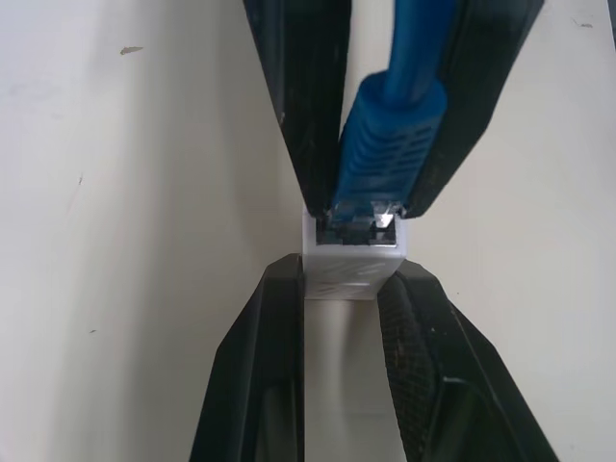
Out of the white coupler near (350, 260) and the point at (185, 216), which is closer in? the white coupler near (350, 260)
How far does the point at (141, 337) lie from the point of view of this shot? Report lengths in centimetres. about 9.8 cm
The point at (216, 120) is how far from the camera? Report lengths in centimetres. about 11.8 cm
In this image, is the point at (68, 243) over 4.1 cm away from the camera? yep
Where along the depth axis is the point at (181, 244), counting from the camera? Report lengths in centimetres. about 10.5 cm
